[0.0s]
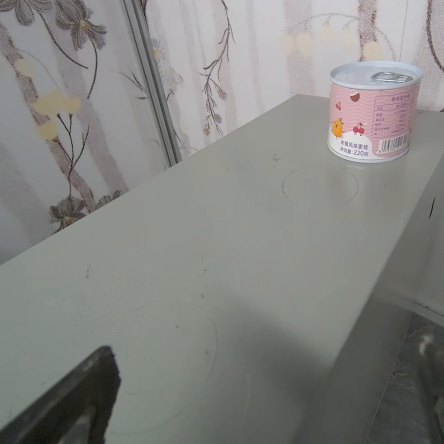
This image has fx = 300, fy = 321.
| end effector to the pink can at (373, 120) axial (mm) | 180 |
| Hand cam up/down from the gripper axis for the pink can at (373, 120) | up |
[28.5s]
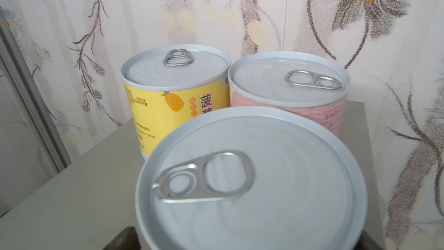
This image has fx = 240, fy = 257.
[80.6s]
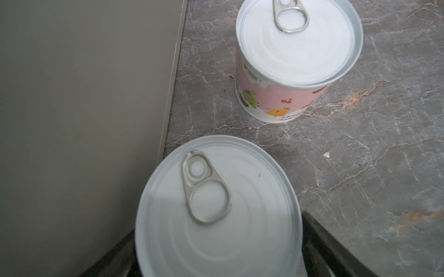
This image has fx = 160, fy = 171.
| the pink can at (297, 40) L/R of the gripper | right |
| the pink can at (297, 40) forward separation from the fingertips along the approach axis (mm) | 48 |
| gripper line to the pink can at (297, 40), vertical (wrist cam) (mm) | up by 92 |
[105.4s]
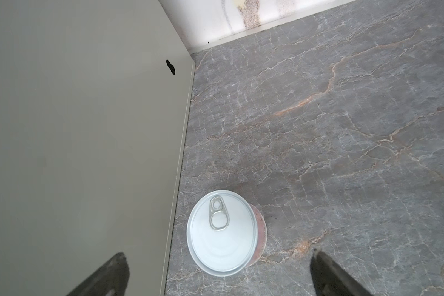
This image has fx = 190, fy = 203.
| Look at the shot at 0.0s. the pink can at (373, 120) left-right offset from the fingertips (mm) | right by 89 |
